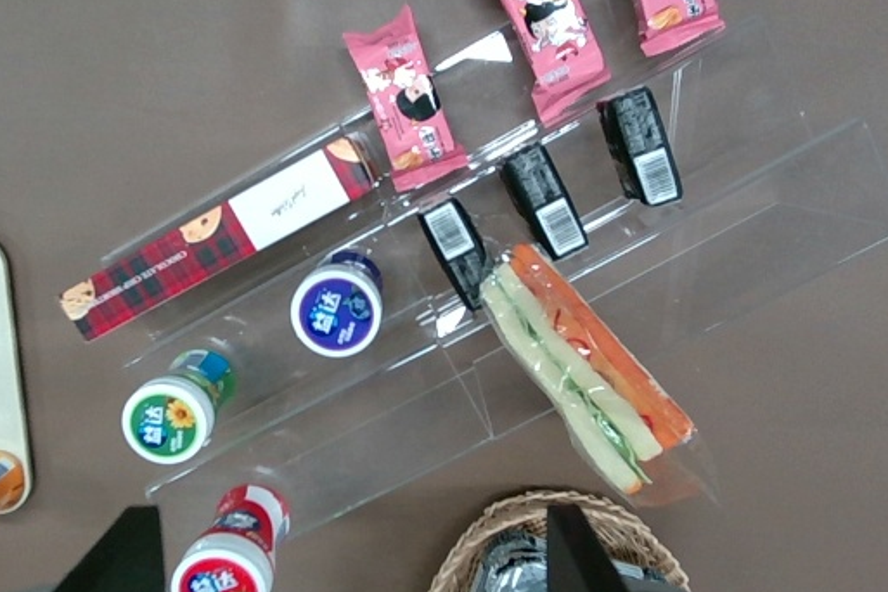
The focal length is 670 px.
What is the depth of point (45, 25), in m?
0.541
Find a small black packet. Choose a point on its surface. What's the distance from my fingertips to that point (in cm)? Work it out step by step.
Where the fingertips would meet: at (360, 512), depth ≈ 15.5 cm
Small black packet: at (634, 134), depth ≈ 40.7 cm
Ahead = object depth − fingertip depth = 40.7 − 15.5 = 25.2 cm
Right of the fingertips ≈ 15.2 cm
Down from the fingertips ≈ -14.5 cm
Distance = √(ahead² + right² + down²) = √(25.2² + 15.2² + (-14.5)²) = 32.8 cm
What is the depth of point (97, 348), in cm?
59.2
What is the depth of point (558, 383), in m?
0.364
